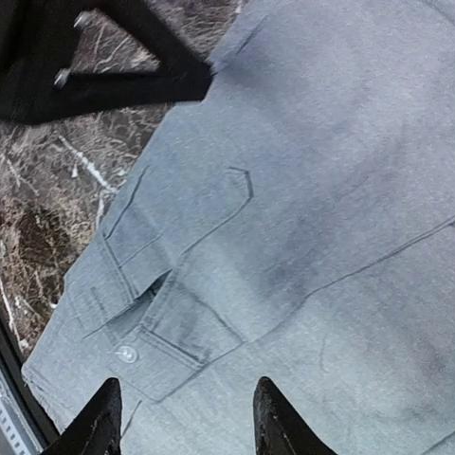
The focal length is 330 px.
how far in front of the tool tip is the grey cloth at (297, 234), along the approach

83 millimetres.

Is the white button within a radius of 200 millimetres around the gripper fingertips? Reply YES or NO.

YES.

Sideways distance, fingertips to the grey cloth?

Right: 57 millimetres.

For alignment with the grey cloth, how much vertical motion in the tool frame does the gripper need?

Up: 14 millimetres.

